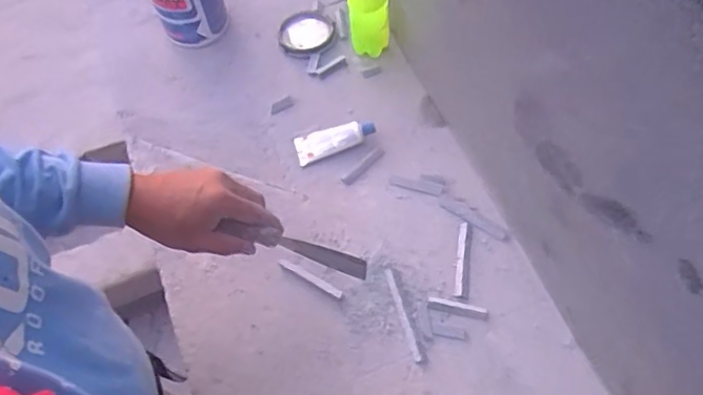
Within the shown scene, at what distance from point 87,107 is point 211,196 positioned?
1491 mm

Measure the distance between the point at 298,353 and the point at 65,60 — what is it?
155.4 centimetres

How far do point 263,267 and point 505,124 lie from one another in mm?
339

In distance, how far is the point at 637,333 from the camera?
0.56 meters

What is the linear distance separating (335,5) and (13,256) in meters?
0.77

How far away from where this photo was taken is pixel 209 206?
1.788ft

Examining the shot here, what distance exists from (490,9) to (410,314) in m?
0.35

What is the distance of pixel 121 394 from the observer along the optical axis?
0.36 metres

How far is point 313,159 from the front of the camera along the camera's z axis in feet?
2.71

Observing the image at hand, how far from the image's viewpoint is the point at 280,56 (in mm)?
937

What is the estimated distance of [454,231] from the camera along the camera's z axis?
2.476 feet

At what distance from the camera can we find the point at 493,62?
2.179 ft

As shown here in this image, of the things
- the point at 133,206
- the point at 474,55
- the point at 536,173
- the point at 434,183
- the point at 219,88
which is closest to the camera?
the point at 133,206

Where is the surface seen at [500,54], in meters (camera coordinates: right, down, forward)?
(0.156, -0.151, 0.636)

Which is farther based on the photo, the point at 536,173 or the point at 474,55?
the point at 474,55

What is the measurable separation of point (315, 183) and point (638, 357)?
435mm

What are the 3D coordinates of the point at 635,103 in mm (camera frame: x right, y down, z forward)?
(209, -69, 447)

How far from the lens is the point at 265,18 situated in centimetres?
97.7

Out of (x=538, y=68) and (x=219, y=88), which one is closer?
(x=538, y=68)

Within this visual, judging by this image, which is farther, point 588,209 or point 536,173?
point 536,173

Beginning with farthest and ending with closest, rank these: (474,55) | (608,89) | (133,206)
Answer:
(474,55) > (133,206) > (608,89)

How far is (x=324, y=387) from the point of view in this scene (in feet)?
2.24

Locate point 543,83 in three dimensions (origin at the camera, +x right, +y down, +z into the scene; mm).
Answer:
(177, -105, 559)
